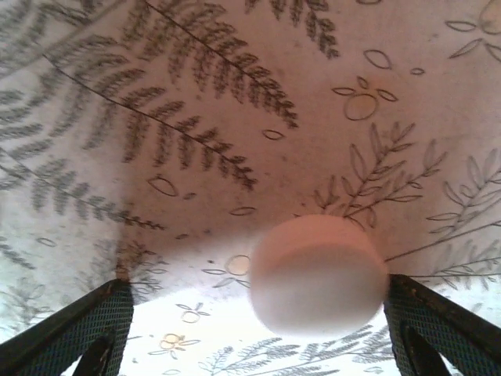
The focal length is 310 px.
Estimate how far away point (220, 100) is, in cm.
7.2
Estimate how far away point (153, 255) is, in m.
0.091
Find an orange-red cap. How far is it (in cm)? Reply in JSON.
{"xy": [317, 274], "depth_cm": 8.1}
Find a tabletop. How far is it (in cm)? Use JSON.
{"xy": [156, 117], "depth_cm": 7.3}
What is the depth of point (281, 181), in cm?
8.1
